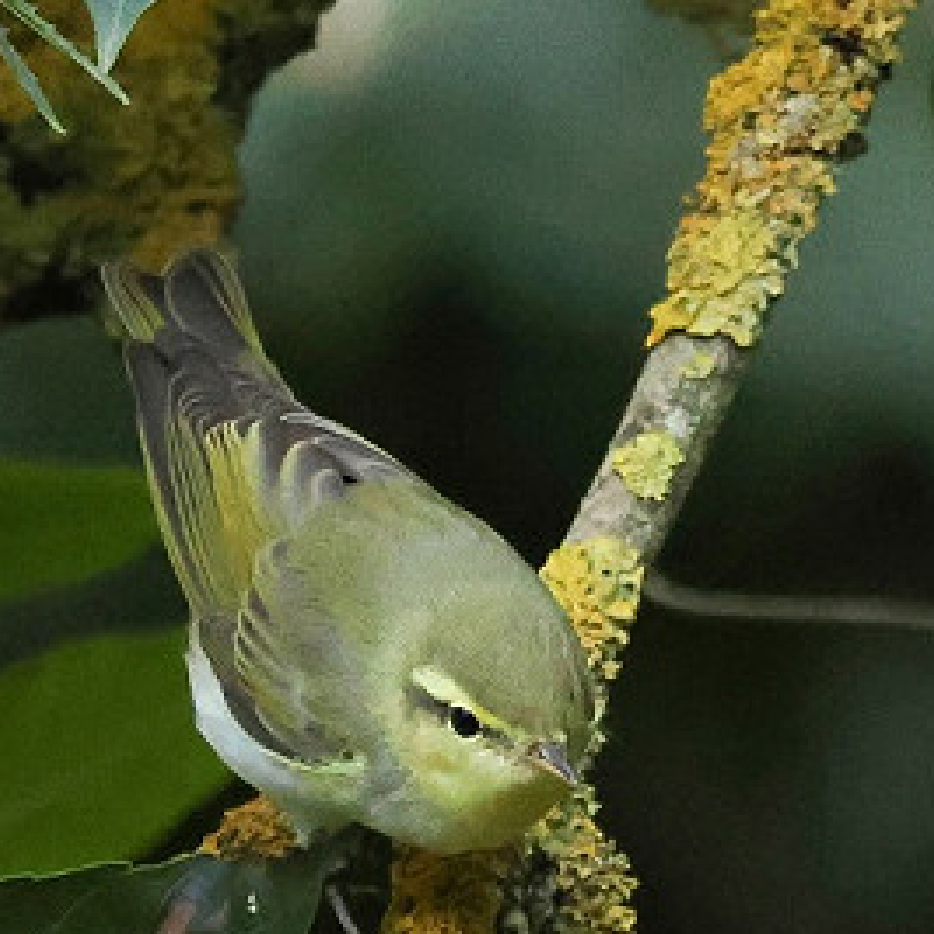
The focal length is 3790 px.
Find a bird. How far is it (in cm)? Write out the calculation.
Pixel: (341, 592)
Edge pixels: (110, 264), (515, 837)
Apparent size = sqrt((515 - 110)^2 + (837 - 264)^2) = 702 px
Actual size ≈ 10.0 cm
Distance from the camera = focal length * actual size / apparent size = 3790 * 10.0 / 702 = 54.0 cm
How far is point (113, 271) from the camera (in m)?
0.528
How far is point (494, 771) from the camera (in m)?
0.474
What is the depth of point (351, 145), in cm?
72.7
